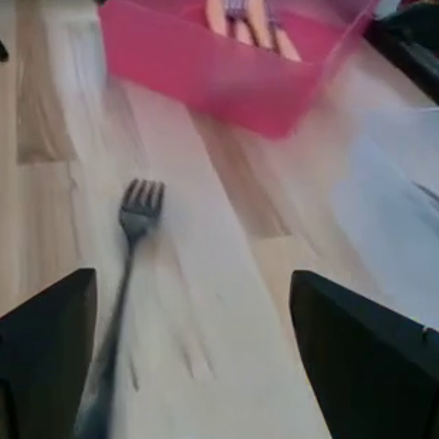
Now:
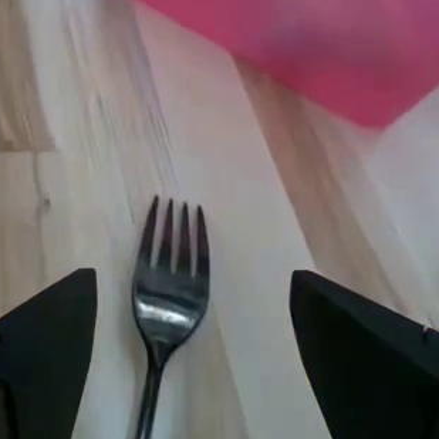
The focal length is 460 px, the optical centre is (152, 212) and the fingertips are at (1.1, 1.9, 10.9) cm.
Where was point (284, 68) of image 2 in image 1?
[216, 109]
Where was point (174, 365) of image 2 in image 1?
[142, 250]
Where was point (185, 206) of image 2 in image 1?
[153, 182]
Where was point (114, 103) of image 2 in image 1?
[111, 134]
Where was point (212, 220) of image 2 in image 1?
[171, 191]
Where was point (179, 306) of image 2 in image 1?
[143, 215]
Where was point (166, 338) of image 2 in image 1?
[137, 230]
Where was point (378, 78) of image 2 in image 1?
[270, 107]
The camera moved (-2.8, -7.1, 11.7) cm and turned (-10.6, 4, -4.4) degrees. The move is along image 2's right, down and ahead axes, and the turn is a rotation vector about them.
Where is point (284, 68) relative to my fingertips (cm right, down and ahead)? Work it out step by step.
Match in image 1: (216, 109)
Lens distortion: small
Without the rotation = (216, 109) rotated by (10.6, -4, 4.4) degrees = (198, 20)
Parallax in x = 198 - 284 = -86 px
Pixels from centre = 198 - 152 = 46 px
Depth = (focal length × move right - pixels from centre × move ahead) / parallax = (460 × (-2.8) - 46 × 11.7) / (-86) = (-1288 - 538.2) / (-86) = -1826.2 / (-86) = 21.2 cm
Right of the camera = (x - centre x) × depth / focal length = (284 - 152) × 21.2 / 460 = 6.1 cm
Down from the camera = (y - centre y) × depth / focal length = (68 - 212) × 21.2 / 460 = -6.6 cm
From the fingertips = (right, down, depth) - fingertips = (6.1, -6.6, 21.2) - (1.1, 1.9, 10.9) = (5.0, -8.5, 10.3) cm
Between the fingers? no
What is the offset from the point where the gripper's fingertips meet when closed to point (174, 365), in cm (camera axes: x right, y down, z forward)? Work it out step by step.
Match in image 1: (142, 250)
Lens distortion: small
Without the rotation = (142, 250) rotated by (10.6, -4, 4.4) degrees = (110, 163)
Parallax in y = 163 - 365 = -202 px
Pixels from centre = 163 - 212 = -49 px
Depth = (focal length × move down - pixels from centre × move ahead) / parallax = (460 × (-7.1) - (-49) × 11.7) / (-202) = (-3266 - (-573.3)) / (-202) = -2692.7 / (-202) = 13.3 cm
Right of the camera = (x - centre x) × depth / focal length = (174 - 152) × 13.3 / 460 = 0.6 cm
Down from the camera = (y - centre y) × depth / focal length = (365 - 212) × 13.3 / 460 = 4.4 cm
From the fingertips = (right, down, depth) - fingertips = (0.6, 4.4, 13.3) - (1.1, 1.9, 10.9) = (-0.5, 2.5, 2.4) cm
Between the fingers? no
